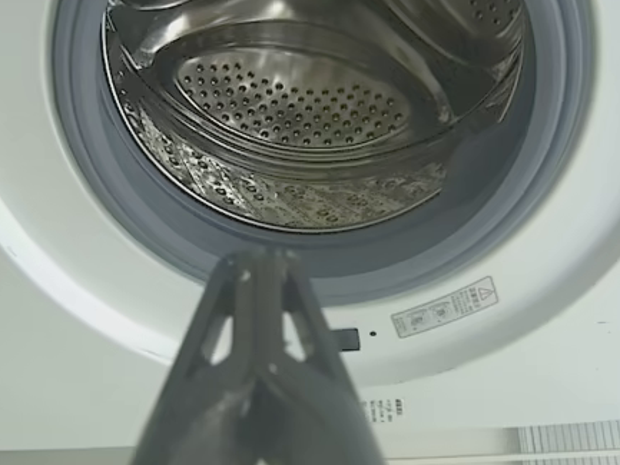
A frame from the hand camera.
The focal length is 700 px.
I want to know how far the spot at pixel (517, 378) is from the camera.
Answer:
548 mm
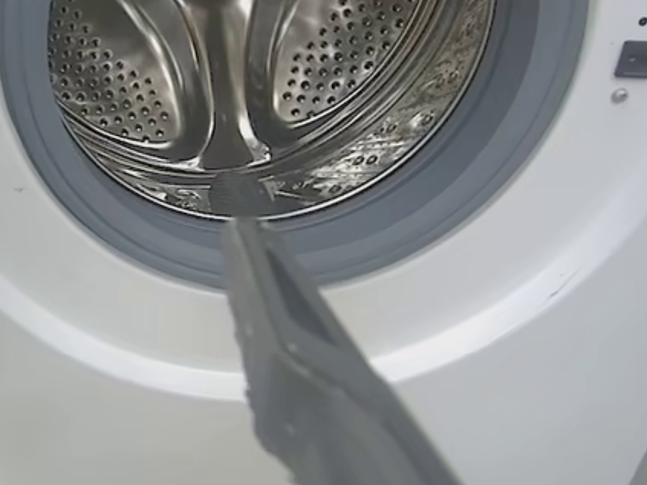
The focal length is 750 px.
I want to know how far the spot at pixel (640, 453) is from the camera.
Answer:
651 mm
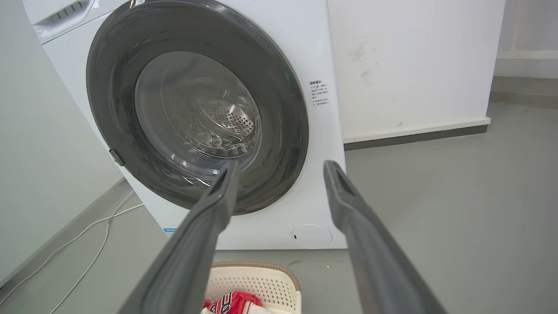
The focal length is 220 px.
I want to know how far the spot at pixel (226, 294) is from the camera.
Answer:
564 mm
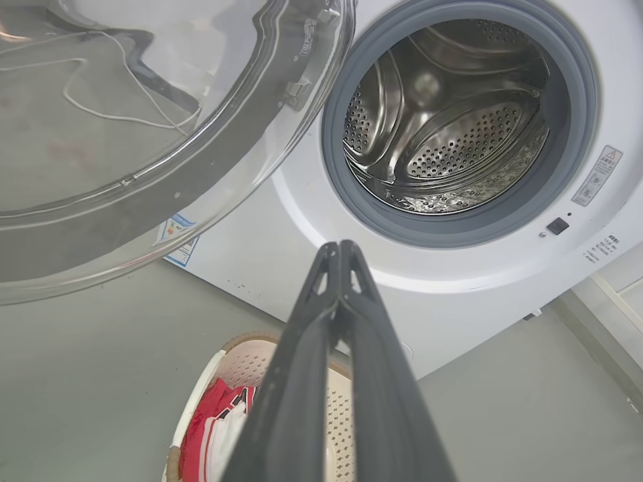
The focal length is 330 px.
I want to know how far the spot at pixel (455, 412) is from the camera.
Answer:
779 mm
